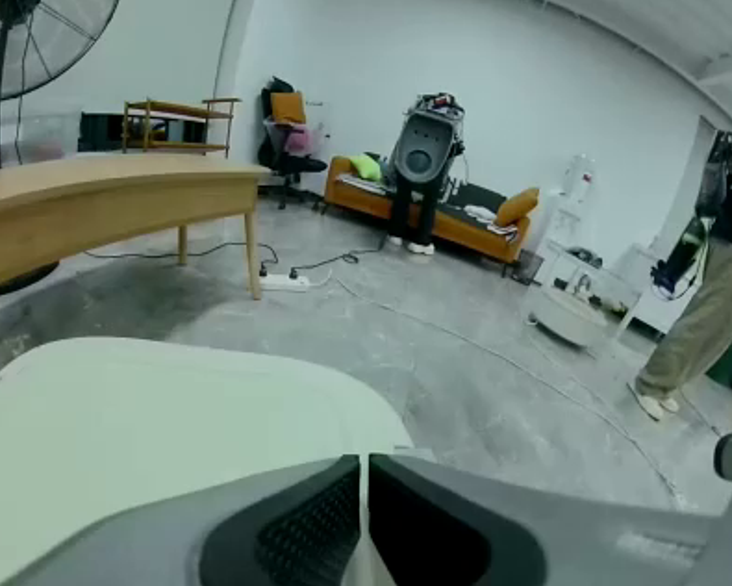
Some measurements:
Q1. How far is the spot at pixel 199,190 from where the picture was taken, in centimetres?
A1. That's 57.1 centimetres.

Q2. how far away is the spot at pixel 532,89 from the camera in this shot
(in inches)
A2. 84.3 inches from the camera.

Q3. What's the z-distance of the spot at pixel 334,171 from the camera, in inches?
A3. The camera is 90.5 inches from the spot at pixel 334,171.

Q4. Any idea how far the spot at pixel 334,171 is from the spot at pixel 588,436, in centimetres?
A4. roughly 240.8 centimetres

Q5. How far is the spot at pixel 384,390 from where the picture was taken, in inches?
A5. 29.2 inches or so.

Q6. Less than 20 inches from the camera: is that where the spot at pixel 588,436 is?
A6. no

